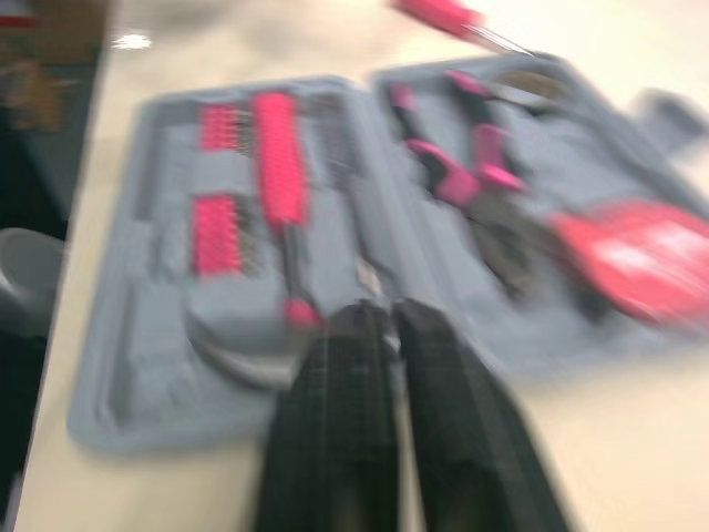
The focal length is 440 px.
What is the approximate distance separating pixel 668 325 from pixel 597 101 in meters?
0.138

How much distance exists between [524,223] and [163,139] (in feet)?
0.629

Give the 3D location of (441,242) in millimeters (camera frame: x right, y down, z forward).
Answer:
(35, -10, 181)

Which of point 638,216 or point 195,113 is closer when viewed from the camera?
point 638,216

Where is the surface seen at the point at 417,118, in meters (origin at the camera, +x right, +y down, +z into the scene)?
(0.033, -0.080, 0.236)

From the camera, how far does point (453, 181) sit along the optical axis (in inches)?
7.66

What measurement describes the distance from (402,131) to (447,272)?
3.67 inches

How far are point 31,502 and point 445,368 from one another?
0.462ft

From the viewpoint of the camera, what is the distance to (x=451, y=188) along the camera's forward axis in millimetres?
193

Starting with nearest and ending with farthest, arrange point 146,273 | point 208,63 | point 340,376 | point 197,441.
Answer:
1. point 340,376
2. point 197,441
3. point 146,273
4. point 208,63

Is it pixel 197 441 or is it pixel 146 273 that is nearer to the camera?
pixel 197 441

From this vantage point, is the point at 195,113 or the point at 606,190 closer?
the point at 606,190

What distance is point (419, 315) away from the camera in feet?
0.280

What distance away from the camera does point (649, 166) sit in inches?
7.81

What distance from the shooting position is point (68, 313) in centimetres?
17.7

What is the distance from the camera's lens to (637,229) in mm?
167

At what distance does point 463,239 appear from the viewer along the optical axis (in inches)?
7.11

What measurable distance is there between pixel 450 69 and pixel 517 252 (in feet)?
0.460

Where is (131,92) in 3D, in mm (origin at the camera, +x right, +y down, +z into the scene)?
(-148, -115, 287)

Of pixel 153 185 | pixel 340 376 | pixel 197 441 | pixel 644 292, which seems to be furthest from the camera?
pixel 153 185

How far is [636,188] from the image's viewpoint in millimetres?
198

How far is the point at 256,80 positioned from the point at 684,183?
24.8cm

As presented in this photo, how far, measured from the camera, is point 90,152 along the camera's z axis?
0.808 feet
